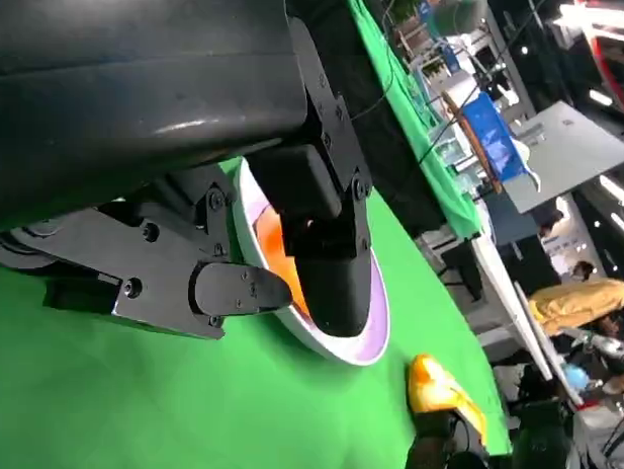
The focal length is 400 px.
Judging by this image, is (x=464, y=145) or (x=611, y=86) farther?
(x=611, y=86)

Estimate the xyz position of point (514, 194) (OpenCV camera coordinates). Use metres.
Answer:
(0.684, -0.134, 1.338)

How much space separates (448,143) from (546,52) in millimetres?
5736

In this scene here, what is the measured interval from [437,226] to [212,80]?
1.068 metres

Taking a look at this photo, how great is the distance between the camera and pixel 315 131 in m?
0.114

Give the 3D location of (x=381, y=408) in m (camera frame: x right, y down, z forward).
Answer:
(0.058, 0.145, 0.327)

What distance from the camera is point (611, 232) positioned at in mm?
5104

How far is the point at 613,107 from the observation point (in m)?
5.454

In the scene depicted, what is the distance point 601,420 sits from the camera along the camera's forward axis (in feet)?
7.293

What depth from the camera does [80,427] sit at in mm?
138

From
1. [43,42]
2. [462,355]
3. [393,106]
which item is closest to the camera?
[43,42]

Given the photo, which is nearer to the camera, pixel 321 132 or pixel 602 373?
pixel 321 132

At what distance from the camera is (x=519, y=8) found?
5.279 m

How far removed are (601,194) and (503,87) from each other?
6.553 ft

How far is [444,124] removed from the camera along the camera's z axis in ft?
3.167

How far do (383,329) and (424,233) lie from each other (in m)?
0.785

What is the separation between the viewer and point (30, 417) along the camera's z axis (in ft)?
0.419

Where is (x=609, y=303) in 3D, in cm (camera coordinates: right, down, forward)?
(196.9, 45.8, 259.1)

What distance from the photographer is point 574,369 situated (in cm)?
239.9

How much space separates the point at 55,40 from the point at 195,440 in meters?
0.168

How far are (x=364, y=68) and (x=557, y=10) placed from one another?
230.71 inches

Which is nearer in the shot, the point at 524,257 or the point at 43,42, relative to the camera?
the point at 43,42

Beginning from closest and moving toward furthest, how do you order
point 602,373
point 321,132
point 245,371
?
point 321,132 < point 245,371 < point 602,373
